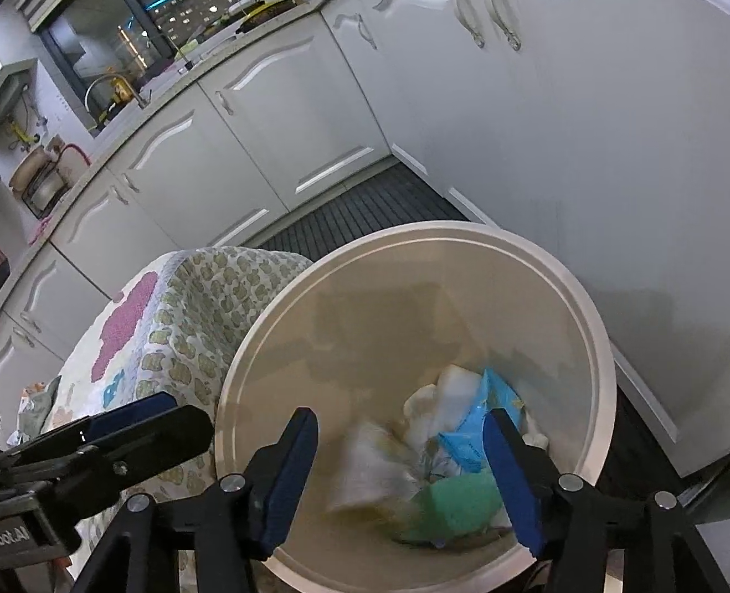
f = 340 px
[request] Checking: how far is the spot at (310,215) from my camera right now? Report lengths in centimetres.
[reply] 132.8 cm.
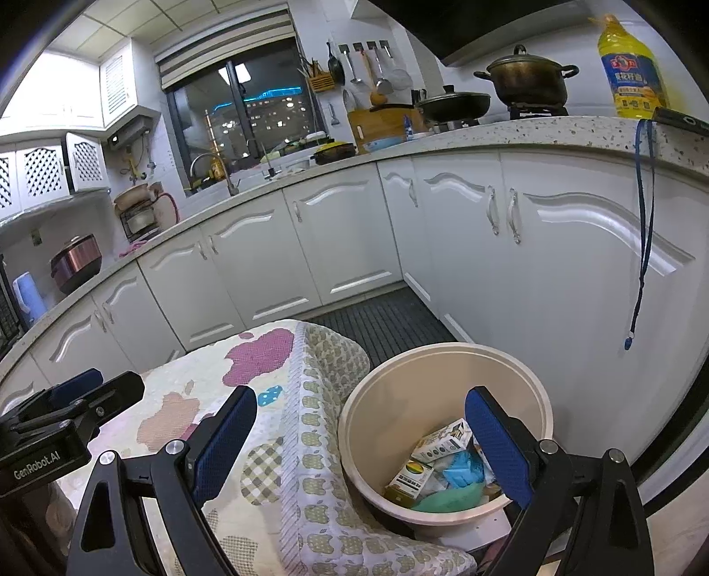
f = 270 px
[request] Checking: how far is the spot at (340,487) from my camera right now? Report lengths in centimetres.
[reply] 20.9 cm.
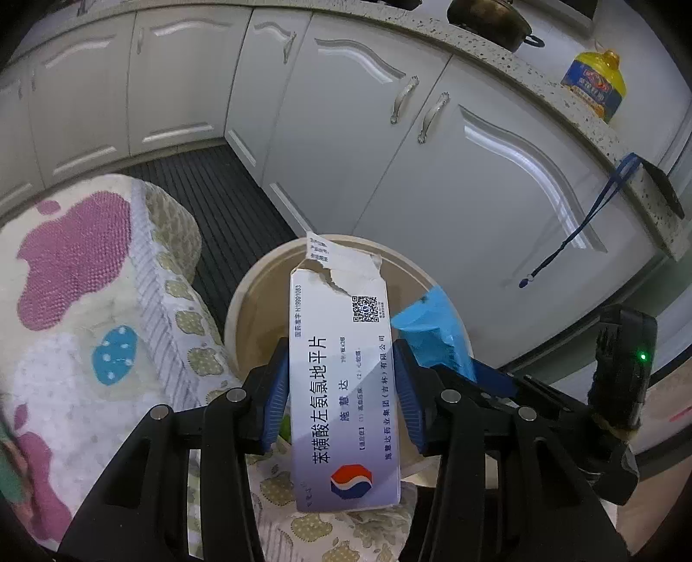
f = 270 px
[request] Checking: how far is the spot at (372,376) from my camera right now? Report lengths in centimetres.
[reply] 10.7 cm.
